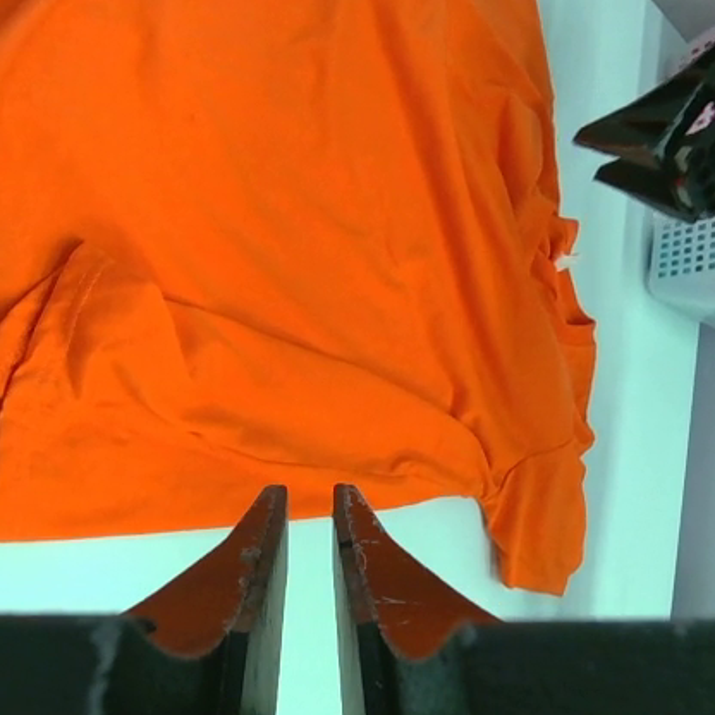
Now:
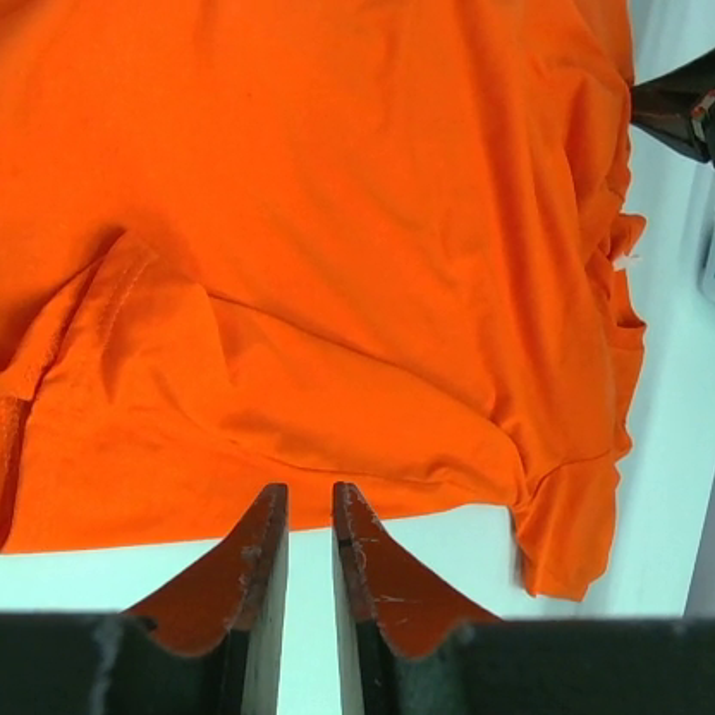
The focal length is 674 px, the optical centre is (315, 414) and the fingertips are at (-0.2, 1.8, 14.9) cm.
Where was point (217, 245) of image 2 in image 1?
[170, 252]
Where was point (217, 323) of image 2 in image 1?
[173, 322]
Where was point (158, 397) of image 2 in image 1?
[123, 393]
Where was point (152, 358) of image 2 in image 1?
[113, 353]
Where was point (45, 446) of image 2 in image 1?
[17, 440]
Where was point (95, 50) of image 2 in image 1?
[46, 81]
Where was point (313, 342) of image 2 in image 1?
[269, 342]
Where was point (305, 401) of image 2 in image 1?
[264, 396]
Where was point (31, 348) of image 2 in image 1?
[0, 347]
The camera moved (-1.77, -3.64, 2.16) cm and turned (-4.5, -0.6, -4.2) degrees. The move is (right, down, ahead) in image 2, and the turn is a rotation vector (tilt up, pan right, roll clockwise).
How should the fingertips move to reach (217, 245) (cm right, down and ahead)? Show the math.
Match in image 1: (170, 252)
Lens distortion: small
Without the rotation = (170, 252) rotated by (4.5, 0.6, 4.2) degrees = (189, 185)
Shift in y = 185 − 245 = -60 px
Pixels from centre = 185 − 414 = -229 px
Depth = (focal length × move down − pixels from centre × move ahead) / shift = (674 × (-3.64) − (-229) × 2.16) / (-60) = (-2453.36 − (-494.64)) / (-60) = -1958.72 / (-60) = 32.6 cm
Right of the camera = (x − centre x) × depth / focal length = (217 − 315) × 32.6 / 674 = -4.7 cm
Down from the camera = (y − centre y) × depth / focal length = (245 − 414) × 32.6 / 674 = -8.2 cm
From the fingertips = (right, down, depth) − fingertips = (-4.7, -8.2, 32.6) − (-0.2, 1.8, 14.9) = (-4.5, -10.0, 17.7) cm
Would closing now pinch that exact spot? no
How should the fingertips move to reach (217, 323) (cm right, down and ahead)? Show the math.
Match in image 1: (173, 322)
Lens distortion: small
Without the rotation = (173, 322) rotated by (4.5, 0.6, 4.2) degrees = (187, 258)
Shift in y = 258 − 323 = -65 px
Pixels from centre = 258 − 414 = -156 px
Depth = (focal length × move down − pixels from centre × move ahead) / shift = (674 × (-3.64) − (-156) × 2.16) / (-65) = (-2453.36 − (-336.96)) / (-65) = -2116.4 / (-65) = 32.6 cm
Right of the camera = (x − centre x) × depth / focal length = (217 − 315) × 32.6 / 674 = -4.7 cm
Down from the camera = (y − centre y) × depth / focal length = (323 − 414) × 32.6 / 674 = -4.4 cm
From the fingertips = (right, down, depth) − fingertips = (-4.7, -4.4, 32.6) − (-0.2, 1.8, 14.9) = (-4.5, -6.2, 17.7) cm
Would closing now pinch that exact spot? no
